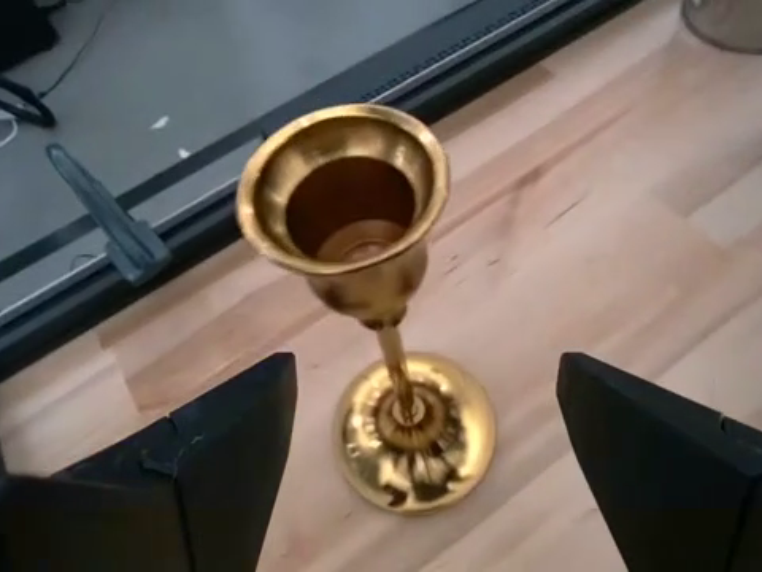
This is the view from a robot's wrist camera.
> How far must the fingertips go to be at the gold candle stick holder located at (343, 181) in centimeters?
4.6 centimetres.
